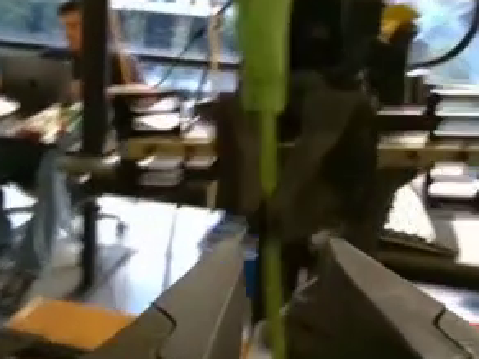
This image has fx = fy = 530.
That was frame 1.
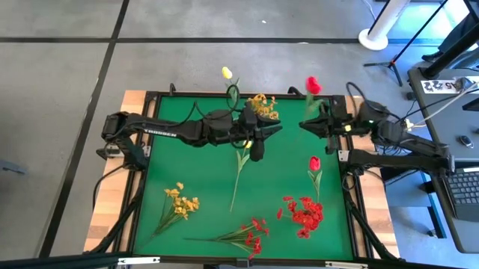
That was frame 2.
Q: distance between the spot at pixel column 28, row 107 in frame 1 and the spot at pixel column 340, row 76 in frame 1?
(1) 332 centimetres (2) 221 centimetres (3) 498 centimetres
(2)
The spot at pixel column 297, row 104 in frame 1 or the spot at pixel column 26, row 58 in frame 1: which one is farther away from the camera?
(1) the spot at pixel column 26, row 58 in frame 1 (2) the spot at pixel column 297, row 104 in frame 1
(1)
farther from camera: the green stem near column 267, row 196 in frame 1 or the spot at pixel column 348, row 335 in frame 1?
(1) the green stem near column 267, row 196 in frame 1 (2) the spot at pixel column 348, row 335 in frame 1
(1)
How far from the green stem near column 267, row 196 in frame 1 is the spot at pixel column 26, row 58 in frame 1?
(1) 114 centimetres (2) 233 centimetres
(2)
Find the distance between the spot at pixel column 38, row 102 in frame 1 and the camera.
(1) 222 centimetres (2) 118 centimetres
(1)
